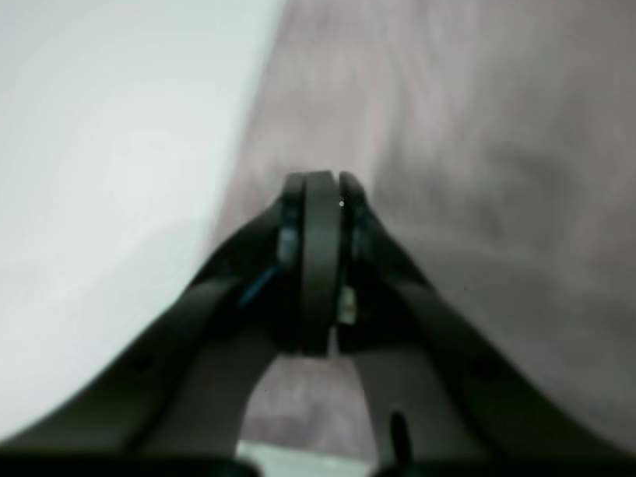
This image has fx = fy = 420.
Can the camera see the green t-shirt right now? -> No.
Give the pixel coordinates of the T-shirt. -> (516, 98)
